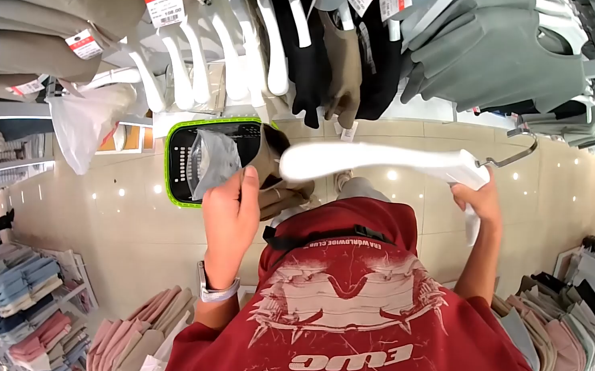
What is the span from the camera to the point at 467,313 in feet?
0.673

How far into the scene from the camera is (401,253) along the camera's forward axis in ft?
1.038

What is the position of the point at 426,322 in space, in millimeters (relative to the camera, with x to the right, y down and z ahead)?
(127, 132, 189)

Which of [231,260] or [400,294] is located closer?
[400,294]

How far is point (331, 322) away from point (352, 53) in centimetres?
55.1

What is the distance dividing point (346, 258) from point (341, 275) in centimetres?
3.1

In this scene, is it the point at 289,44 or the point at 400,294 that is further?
the point at 289,44

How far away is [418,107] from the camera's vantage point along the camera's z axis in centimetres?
119.8

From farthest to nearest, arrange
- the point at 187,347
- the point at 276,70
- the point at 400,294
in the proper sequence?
the point at 276,70 → the point at 187,347 → the point at 400,294

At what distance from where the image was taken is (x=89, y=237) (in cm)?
168.6

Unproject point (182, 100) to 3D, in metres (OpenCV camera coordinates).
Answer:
(-0.315, -0.238, 0.596)

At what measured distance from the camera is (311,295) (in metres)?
0.263

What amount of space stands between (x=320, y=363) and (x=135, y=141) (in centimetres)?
161.9

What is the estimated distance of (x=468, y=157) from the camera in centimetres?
25.8

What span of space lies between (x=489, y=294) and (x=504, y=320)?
750 mm

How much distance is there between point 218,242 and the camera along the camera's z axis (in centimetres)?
27.4

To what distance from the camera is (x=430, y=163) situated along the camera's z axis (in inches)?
10.72

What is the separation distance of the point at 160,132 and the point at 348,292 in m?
1.539

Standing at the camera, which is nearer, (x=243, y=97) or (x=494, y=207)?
(x=494, y=207)

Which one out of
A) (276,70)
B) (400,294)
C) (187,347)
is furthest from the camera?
(276,70)

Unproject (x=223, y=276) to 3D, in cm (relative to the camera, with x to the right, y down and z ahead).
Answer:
(-9.5, 11.5, 28.7)

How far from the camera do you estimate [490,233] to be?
0.976 feet

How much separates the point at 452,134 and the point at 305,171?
4.975 feet
